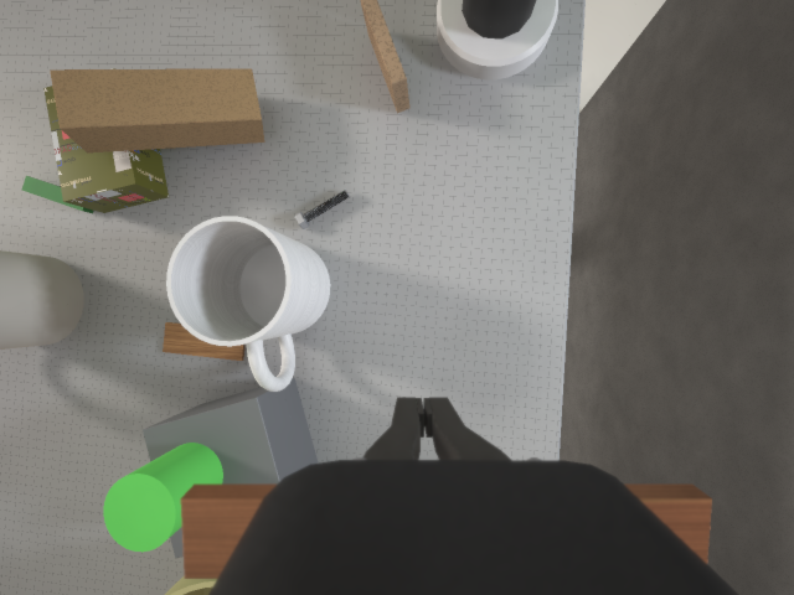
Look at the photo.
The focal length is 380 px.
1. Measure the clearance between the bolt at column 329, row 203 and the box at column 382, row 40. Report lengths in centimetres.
7
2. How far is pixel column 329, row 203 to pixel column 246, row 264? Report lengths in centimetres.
9
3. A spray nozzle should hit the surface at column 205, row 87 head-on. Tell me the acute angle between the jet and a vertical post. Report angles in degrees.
22
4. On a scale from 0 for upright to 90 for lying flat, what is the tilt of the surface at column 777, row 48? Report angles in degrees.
0
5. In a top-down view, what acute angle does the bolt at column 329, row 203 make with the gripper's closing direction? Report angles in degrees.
30
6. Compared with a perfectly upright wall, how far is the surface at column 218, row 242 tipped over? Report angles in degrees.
0
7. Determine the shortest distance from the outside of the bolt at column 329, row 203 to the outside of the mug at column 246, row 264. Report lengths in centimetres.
1
